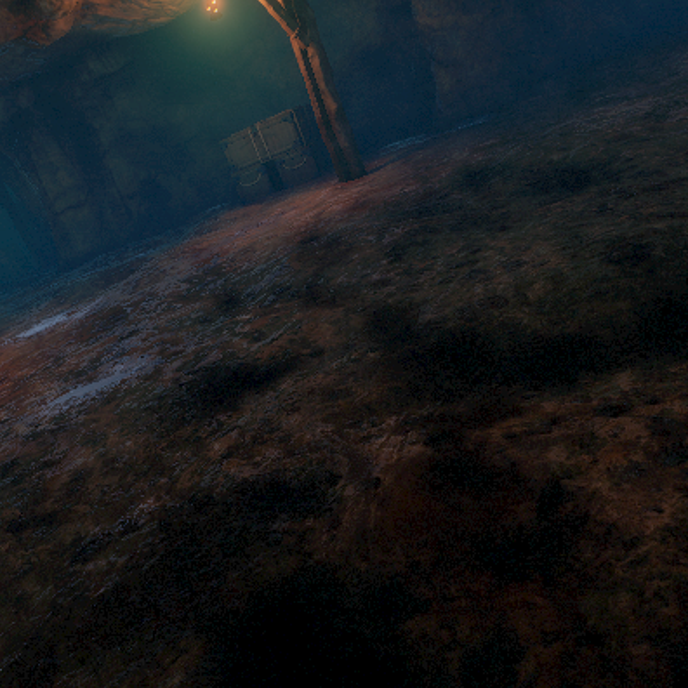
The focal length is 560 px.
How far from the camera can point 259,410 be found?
3.38m

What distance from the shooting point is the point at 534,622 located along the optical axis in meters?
1.62

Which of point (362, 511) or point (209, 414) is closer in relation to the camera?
point (362, 511)

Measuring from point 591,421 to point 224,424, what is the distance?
2.06 metres

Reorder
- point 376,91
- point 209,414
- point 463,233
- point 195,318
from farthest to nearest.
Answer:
point 376,91
point 195,318
point 463,233
point 209,414

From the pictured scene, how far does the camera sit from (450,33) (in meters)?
12.5

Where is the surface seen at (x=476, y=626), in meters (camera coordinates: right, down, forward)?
(0.36, 0.80, 1.66)

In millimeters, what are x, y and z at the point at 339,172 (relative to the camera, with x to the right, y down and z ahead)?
(-143, -3395, 10935)

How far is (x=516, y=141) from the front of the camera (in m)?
8.10

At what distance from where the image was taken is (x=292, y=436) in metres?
2.95

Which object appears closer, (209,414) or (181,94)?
(209,414)

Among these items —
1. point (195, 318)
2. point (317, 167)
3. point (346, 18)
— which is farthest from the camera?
point (346, 18)

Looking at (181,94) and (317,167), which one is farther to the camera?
(181,94)

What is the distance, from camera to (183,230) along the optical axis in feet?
47.3

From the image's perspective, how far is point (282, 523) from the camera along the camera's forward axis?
7.61ft

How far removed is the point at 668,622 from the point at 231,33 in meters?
17.7

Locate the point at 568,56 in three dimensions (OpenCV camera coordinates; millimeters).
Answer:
(5270, -6900, 13818)

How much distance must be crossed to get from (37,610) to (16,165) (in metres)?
18.7

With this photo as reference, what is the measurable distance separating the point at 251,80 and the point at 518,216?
14.3 metres

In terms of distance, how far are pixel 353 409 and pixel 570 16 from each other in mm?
14426

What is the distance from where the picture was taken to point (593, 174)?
18.7 ft

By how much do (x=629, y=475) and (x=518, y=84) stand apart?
1255 cm

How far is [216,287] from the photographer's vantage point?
6.89 meters
